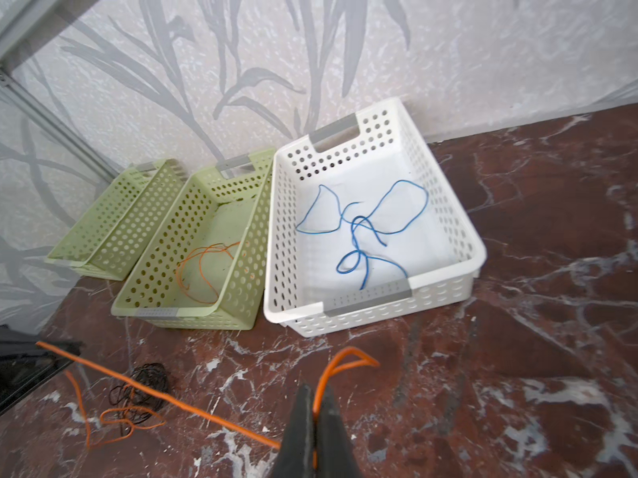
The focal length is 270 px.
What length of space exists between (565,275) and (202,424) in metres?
0.422

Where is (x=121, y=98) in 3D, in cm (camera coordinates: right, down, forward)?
(-43.3, -28.7, 57.8)

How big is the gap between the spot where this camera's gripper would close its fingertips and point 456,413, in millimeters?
212

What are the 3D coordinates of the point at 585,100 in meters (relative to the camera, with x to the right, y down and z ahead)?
(0.373, -0.182, 0.390)

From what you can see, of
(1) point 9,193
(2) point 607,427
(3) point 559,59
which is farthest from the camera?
(1) point 9,193

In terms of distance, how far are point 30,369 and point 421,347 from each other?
1.172ft

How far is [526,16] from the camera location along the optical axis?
34.1 cm

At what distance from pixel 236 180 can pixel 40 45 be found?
45.4 cm

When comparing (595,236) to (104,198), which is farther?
(104,198)

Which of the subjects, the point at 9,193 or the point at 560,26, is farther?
the point at 9,193

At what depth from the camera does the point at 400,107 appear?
38.5 centimetres

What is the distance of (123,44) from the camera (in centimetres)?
48.0

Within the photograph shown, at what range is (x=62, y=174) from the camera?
27.33 inches

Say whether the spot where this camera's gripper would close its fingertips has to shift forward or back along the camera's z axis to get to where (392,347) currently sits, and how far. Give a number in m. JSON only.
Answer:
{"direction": "forward", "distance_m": 0.195}

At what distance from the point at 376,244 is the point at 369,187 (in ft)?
0.351

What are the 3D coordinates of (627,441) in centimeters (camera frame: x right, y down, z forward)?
(21.7, 13.4, 19.5)

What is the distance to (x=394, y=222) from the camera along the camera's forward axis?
376 mm

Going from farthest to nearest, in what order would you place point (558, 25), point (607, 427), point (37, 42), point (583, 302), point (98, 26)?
point (37, 42)
point (98, 26)
point (558, 25)
point (583, 302)
point (607, 427)

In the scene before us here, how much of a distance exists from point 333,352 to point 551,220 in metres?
0.276

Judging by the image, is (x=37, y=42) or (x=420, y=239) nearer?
(x=420, y=239)

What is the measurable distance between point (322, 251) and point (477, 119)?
32.2 centimetres

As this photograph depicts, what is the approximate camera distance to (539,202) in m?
0.318

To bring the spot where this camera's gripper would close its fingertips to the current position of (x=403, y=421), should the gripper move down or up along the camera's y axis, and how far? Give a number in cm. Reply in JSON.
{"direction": "down", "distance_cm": 10.6}

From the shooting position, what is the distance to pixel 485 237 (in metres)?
0.318

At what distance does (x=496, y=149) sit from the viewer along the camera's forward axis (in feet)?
1.262

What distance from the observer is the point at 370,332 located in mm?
306

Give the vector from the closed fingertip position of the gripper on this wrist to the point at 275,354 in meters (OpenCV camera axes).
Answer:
(-0.052, 0.085, 0.242)
